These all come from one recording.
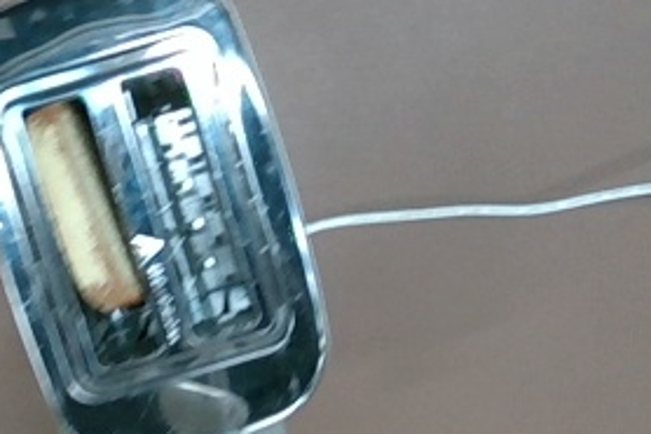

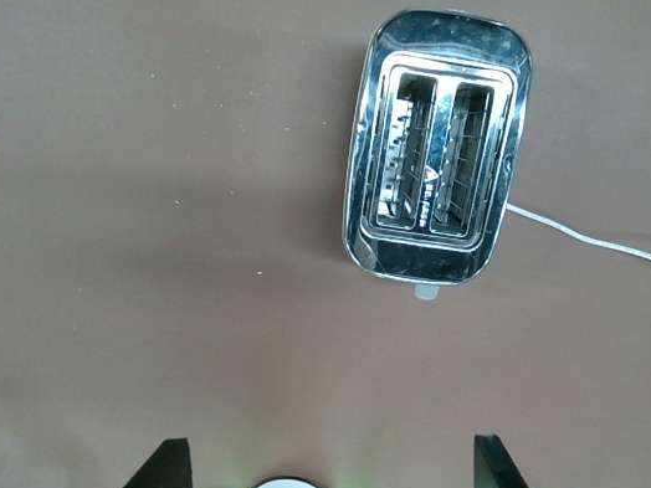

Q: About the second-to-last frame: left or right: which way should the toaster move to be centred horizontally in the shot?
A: right
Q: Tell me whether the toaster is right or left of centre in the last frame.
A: right
